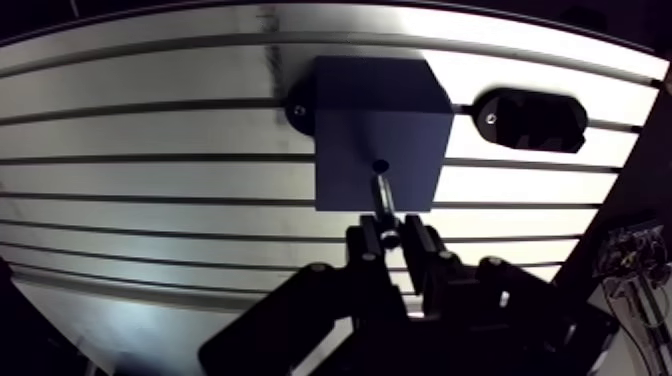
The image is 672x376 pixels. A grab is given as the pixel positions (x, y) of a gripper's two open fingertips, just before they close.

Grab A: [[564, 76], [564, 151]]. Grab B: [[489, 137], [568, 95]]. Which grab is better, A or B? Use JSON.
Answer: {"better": "A", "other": "slips"}

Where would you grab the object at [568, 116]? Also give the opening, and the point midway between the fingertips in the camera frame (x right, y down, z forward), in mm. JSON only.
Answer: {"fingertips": [[524, 153], [534, 73]], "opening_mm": 73, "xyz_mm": [157, -57, 255]}

